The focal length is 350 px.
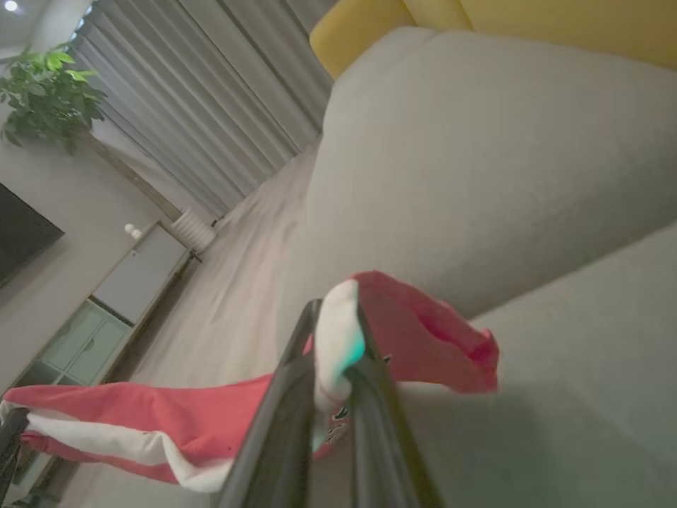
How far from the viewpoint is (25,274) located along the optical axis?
2.042 meters

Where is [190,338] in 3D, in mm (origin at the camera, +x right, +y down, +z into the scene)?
(-783, 444, 1780)

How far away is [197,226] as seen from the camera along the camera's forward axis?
3162mm

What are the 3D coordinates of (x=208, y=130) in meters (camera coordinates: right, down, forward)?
(-1.259, -1.195, 3.418)

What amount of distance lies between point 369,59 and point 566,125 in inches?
63.29

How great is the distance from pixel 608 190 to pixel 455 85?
1.267ft

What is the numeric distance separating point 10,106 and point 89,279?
4.859ft

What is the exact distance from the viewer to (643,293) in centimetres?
17.0

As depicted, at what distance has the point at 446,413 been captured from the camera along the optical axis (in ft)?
0.608

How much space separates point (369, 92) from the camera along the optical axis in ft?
3.557

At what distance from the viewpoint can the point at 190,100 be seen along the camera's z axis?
10.748ft

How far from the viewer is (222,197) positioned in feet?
12.443

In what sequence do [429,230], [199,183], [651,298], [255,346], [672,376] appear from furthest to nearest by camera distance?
[199,183] > [255,346] > [429,230] > [651,298] > [672,376]

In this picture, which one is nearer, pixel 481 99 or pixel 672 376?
pixel 672 376

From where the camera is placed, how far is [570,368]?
16.2cm

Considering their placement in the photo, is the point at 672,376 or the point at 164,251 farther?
the point at 164,251

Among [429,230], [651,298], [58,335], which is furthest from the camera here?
[58,335]

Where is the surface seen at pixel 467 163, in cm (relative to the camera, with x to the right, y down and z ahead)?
(14.5, -10.2, 40.5)

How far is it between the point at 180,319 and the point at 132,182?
1.622 m

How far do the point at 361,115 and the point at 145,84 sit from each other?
315.1cm

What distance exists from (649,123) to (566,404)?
0.281m

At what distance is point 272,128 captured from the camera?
3.389 metres
